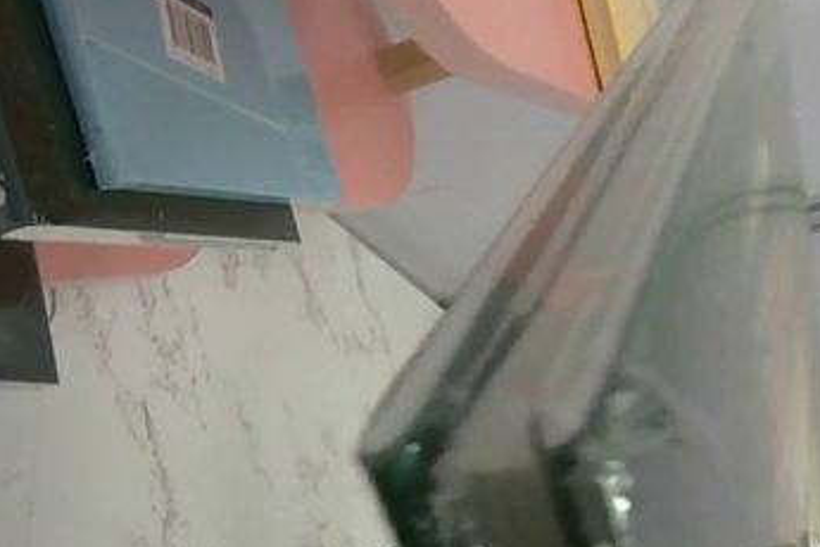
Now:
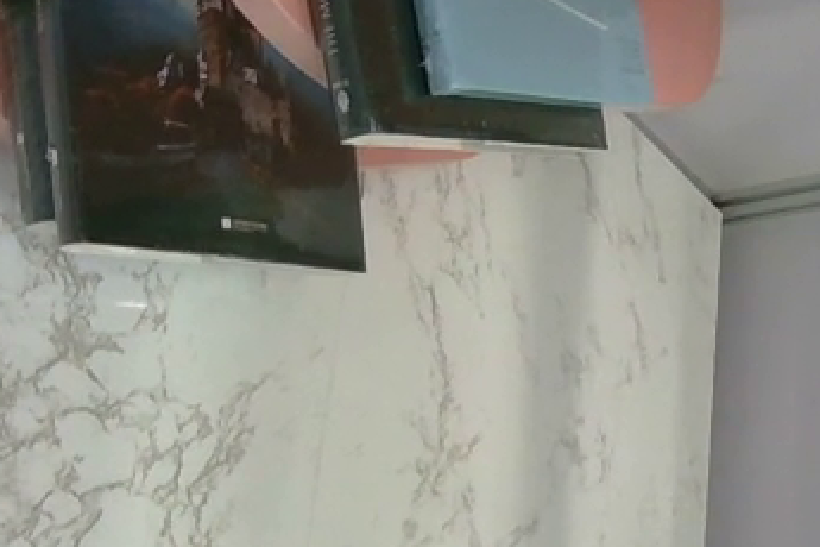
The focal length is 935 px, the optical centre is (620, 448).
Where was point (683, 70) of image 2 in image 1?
[377, 172]
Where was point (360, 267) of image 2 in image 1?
[51, 378]
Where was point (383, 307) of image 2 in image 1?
[89, 425]
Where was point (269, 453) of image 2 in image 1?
out of view
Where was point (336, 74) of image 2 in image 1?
out of view
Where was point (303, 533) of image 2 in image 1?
out of view
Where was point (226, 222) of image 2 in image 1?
out of view
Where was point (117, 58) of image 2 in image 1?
out of view
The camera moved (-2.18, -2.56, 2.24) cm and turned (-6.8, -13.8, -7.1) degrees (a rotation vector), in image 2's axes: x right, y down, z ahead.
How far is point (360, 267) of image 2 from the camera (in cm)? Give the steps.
In image 1: (51, 378)
Lens distortion: small
Without the rotation = (51, 378) rotated by (6.8, 13.8, 7.1) degrees = (335, 227)
Disparity in y = 227 - 267 = -40 px
Pixels from centre = 227 - 448 = -221 px
Depth = (focal length * move down - pixels from centre * move ahead) / disparity = (935 * (-2.56) - (-221) * 2.24) / (-40) = (-2393.6 - (-495.04)) / (-40) = -1898.56 / (-40) = 47.5 cm
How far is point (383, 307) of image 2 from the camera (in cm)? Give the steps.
In image 1: (89, 425)
Lens distortion: small
Without the rotation = (89, 425) rotated by (6.8, 13.8, 7.1) degrees = (363, 273)
Disparity in y = 273 - 307 = -34 px
Pixels from centre = 273 - 448 = -175 px
Depth = (focal length * move down - pixels from centre * move ahead) / disparity = (935 * (-2.56) - (-175) * 2.24) / (-34) = (-2393.6 - (-392)) / (-34) = -2001.6 / (-34) = 58.9 cm
